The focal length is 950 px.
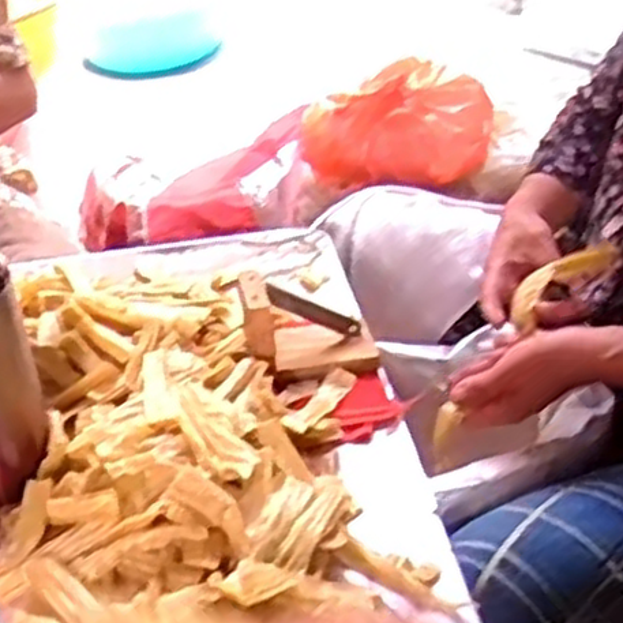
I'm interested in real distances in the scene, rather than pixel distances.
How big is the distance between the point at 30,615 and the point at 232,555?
13.3cm

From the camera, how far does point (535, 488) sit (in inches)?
29.77

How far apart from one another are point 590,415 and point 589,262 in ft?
0.435

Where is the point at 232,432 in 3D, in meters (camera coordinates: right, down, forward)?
(-0.056, 0.085, 0.667)

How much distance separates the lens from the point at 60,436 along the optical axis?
69.3 centimetres

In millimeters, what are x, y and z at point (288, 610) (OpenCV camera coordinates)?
(-15, 182, 581)

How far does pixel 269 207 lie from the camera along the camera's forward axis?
1323 millimetres

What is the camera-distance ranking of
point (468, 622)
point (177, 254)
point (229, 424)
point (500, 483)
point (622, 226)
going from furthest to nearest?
point (177, 254) > point (622, 226) > point (500, 483) > point (229, 424) > point (468, 622)

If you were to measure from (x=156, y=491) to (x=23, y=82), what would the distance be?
63.5 cm

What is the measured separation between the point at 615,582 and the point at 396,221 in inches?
19.07

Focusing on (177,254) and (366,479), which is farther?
(177,254)

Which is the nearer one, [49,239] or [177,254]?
[177,254]

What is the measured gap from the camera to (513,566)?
661 millimetres

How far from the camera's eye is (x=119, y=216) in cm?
132.4

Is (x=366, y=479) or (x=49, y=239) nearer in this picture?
(x=366, y=479)

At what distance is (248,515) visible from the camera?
0.631 m

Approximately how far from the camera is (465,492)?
29.33 inches

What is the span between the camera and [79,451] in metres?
0.673

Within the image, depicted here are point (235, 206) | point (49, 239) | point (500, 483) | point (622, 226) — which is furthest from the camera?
point (235, 206)

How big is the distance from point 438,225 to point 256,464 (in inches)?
19.04

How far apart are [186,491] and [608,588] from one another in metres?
0.301

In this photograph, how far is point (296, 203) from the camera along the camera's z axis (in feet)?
4.385

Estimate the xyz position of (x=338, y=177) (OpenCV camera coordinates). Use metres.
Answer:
(0.033, -0.170, 1.222)
